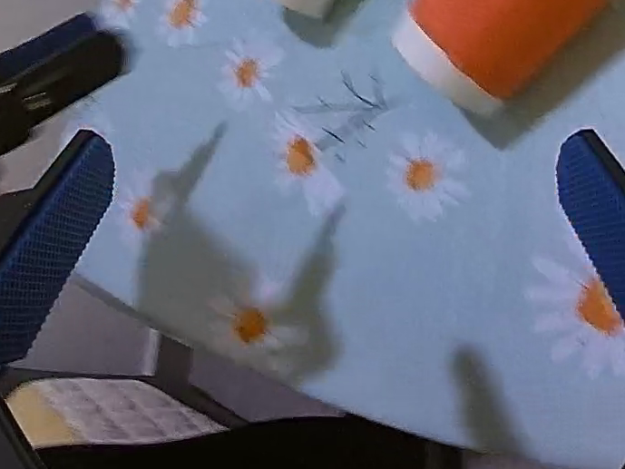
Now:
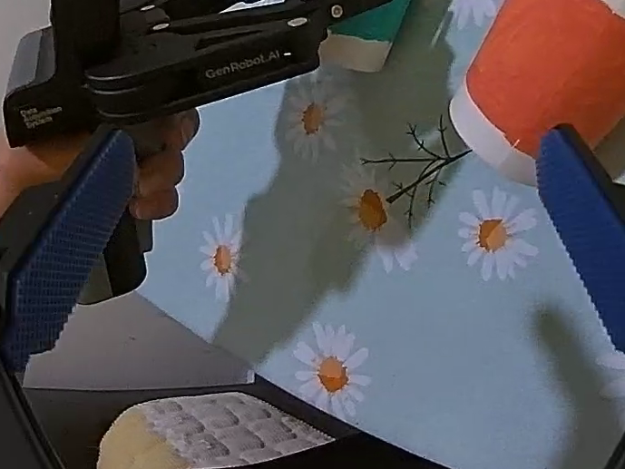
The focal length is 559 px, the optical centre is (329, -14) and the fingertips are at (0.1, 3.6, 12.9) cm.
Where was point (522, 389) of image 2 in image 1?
[443, 332]
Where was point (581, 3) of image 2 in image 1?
out of view
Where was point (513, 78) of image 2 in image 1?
out of view
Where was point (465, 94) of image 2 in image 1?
[409, 23]
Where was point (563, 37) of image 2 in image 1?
out of view
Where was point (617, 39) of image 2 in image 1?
out of view
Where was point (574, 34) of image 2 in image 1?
out of view
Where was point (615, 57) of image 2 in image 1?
out of view
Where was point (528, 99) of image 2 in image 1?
[470, 18]
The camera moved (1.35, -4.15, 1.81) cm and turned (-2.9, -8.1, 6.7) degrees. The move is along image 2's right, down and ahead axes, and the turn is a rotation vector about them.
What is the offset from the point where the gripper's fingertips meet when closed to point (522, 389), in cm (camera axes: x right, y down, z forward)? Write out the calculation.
In image 1: (443, 332)
Lens distortion: too large to triangulate
Depth ≈ 17.6 cm
Right of the camera ≈ 8.0 cm
Down from the camera ≈ 16.7 cm
Offset = (right, down, depth) − fingertips = (8.0, 16.7, 17.6) − (0.1, 3.6, 12.9) = (7.9, 13.1, 4.7) cm
Would closing now pinch that exact spot? no
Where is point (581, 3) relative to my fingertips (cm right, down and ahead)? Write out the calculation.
In image 1: out of view, so can't triangulate
Depth ≈ 15.3 cm
Right of the camera ≈ 7.4 cm
Down from the camera ≈ 0.5 cm
Offset = (right, down, depth) − fingertips = (7.4, 0.5, 15.3) − (0.1, 3.6, 12.9) = (7.3, -3.1, 2.4) cm
Would closing now pinch that exact spot? no
